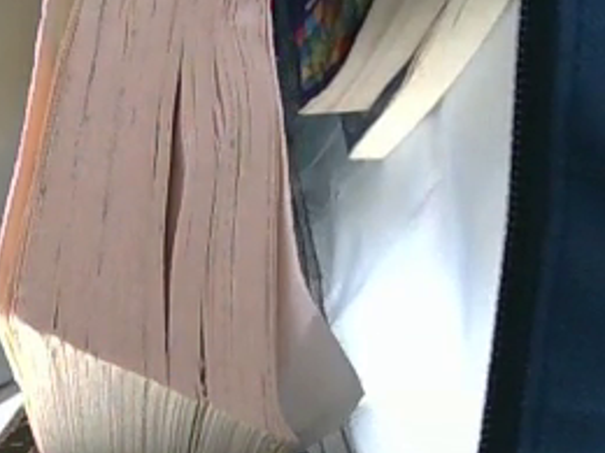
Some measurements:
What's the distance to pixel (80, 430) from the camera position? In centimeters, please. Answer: 9.5 centimetres
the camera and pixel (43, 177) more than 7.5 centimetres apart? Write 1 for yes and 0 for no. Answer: 1
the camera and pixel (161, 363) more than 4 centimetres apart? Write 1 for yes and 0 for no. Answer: 1
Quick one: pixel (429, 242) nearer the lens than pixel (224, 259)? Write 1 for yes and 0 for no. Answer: 0
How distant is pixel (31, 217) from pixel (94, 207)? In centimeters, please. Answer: 0.7 centimetres
